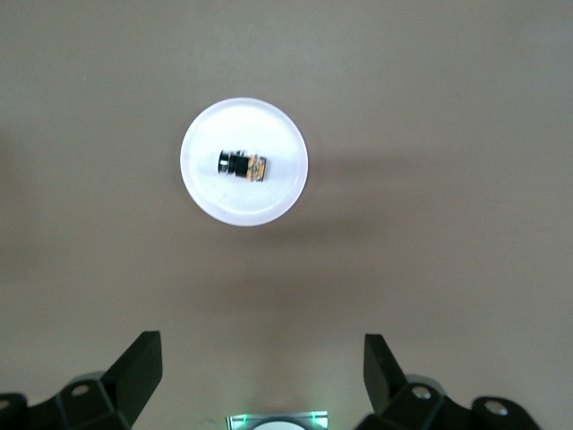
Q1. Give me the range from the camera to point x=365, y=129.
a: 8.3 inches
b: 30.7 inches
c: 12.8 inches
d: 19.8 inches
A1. d

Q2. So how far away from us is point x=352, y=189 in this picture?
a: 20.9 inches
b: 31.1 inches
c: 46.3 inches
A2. a

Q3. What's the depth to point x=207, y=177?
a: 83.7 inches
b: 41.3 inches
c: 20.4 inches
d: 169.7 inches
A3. c

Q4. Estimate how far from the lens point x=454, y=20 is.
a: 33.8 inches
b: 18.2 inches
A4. b

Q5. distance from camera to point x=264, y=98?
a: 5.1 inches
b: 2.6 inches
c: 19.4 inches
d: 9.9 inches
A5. c

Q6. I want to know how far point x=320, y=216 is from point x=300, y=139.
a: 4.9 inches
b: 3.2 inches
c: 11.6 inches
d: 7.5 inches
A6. a

